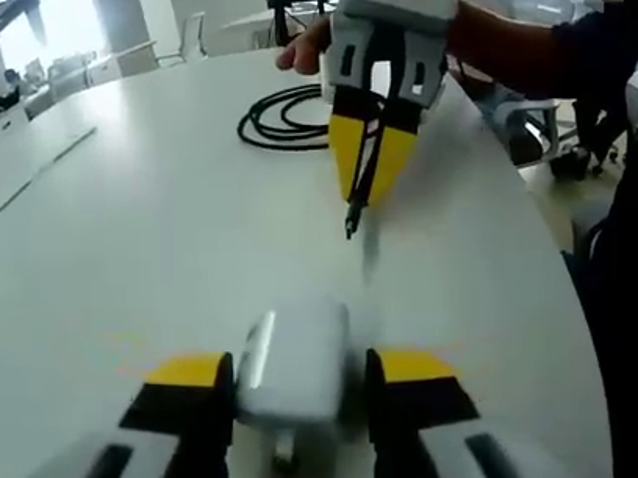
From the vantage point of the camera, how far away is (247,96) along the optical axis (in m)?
0.427

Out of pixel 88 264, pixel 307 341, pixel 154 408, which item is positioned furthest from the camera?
pixel 88 264

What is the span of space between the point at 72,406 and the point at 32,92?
3536 millimetres

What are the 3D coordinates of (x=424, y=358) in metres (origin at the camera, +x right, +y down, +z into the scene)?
(0.033, 0.038, 0.095)

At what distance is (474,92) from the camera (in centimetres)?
76.3

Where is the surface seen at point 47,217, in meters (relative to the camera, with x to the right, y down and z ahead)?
(-0.276, -0.013, 0.254)

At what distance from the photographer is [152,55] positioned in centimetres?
315.8

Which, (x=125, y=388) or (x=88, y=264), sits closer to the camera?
(x=125, y=388)

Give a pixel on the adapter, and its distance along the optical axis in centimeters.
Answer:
[294, 366], 9.7 centimeters

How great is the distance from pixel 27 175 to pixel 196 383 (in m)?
0.509

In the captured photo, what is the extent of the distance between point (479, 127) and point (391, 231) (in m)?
0.175

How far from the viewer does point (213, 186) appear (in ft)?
0.835

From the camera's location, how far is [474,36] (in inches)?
10.62

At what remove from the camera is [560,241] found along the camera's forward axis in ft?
3.620

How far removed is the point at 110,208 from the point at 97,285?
0.097 m

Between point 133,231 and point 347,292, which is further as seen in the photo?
point 133,231

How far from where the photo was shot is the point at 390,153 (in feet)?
0.617

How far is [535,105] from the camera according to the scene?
0.782 metres
